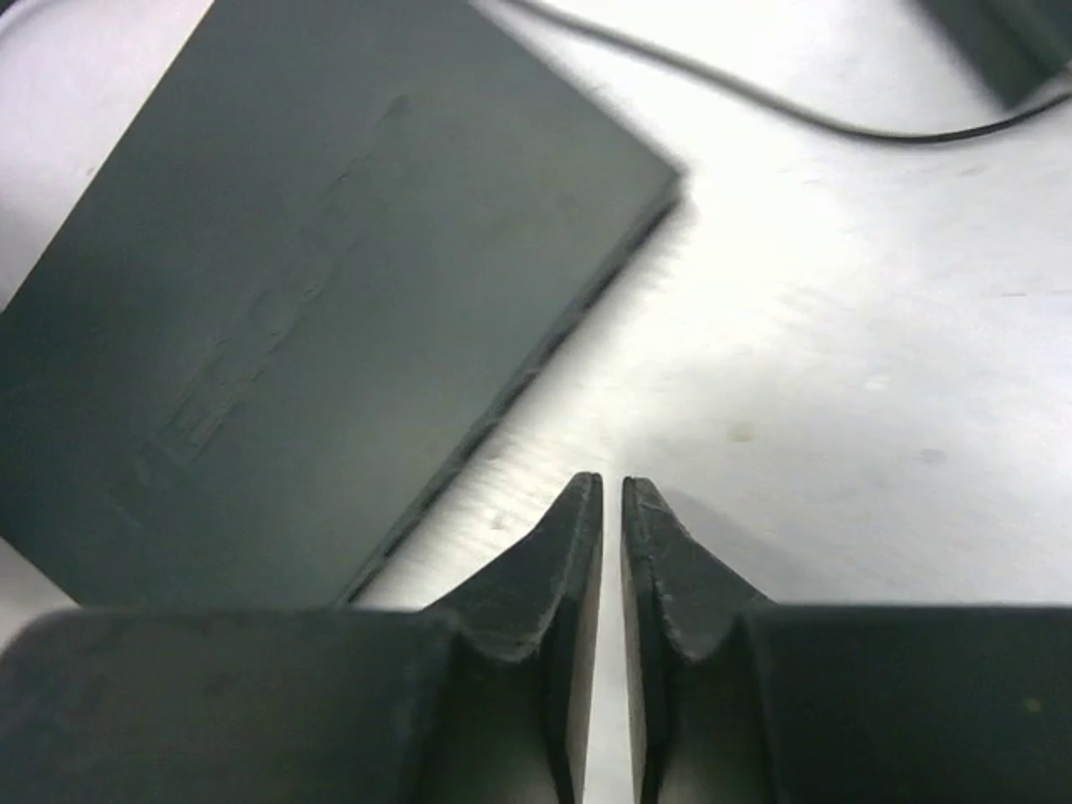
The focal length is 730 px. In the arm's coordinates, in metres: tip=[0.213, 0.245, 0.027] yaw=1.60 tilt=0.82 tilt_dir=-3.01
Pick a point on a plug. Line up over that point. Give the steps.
Plug: at (1030, 42)
Where the gripper would land: (621, 472)
Gap right in the picture ≈ 0.082 m
Gap up in the picture ≈ 0.089 m
Picture right, in the arm's axes = (cos(yaw), sin(yaw)) = (cos(1.60), sin(1.60)) = (-0.029, 1.000)
Picture up, in the arm's axes = (-sin(yaw), cos(yaw)) = (-1.000, -0.029)
Move = gap right × picture right + gap up × picture up = 0.082 × (-0.029, 1.000) + 0.089 × (-1.000, -0.029) = (-0.091, 0.079) m
Target = tip + move = (0.213, 0.245) + (-0.091, 0.079) = (0.122, 0.324) m
Length of the move = √((-0.091)² + 0.079²) = 0.121 m
Lined up before the move (within 0.02 m)? 0.121 ≥ 0.02, so no
